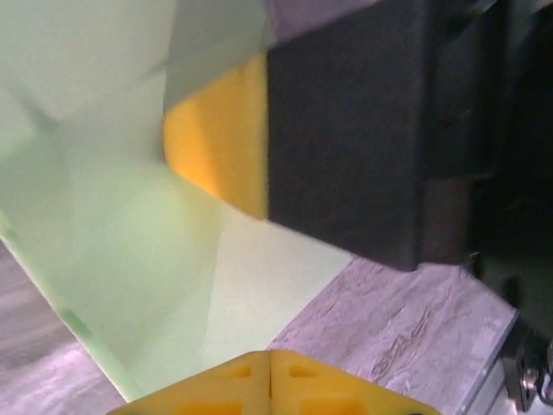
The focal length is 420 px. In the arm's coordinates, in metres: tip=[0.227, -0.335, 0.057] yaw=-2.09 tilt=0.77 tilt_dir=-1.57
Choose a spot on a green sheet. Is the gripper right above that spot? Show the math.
Green sheet: at (53, 61)
Where the gripper would land: (176, 323)
Offset right in the image ~ -0.032 m
Offset up in the image ~ 0.070 m
Image right, in the arm's axes = (cos(yaw), sin(yaw)) = (cos(-2.09), sin(-2.09)) = (-0.496, -0.868)
Image up, in the arm's axes = (-sin(yaw), cos(yaw)) = (0.868, -0.496)
Move = offset right * image right + offset up * image up = -0.032 * (-0.496, -0.868) + 0.070 * (0.868, -0.496) = (0.077, -0.007) m
Goal = tip + move = (0.227, -0.335) + (0.077, -0.007) = (0.304, -0.342) m
Length of the move = sqrt(0.077**2 + (-0.007)**2) = 0.077 m
Lined up (within 0.02 m)? 0.077 >= 0.02, so no
